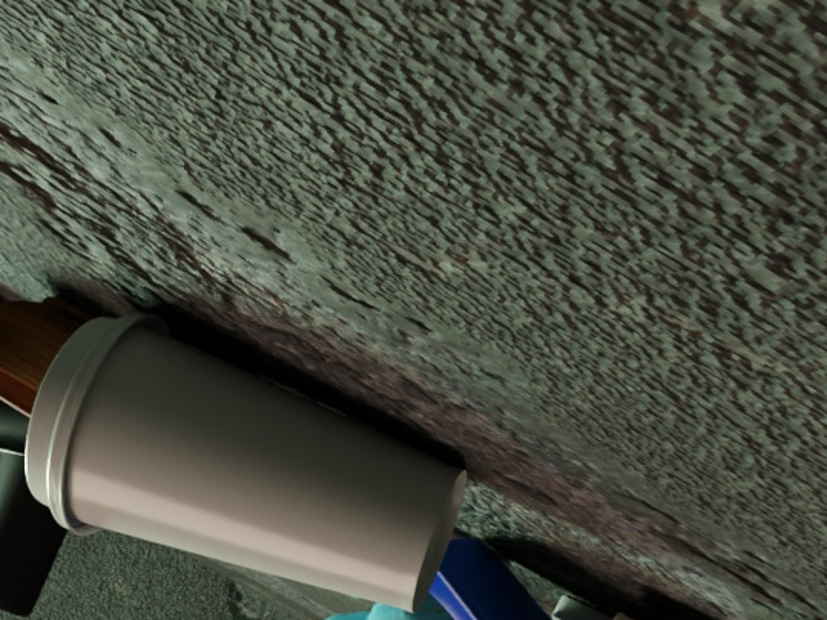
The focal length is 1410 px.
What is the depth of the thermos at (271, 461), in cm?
77.6
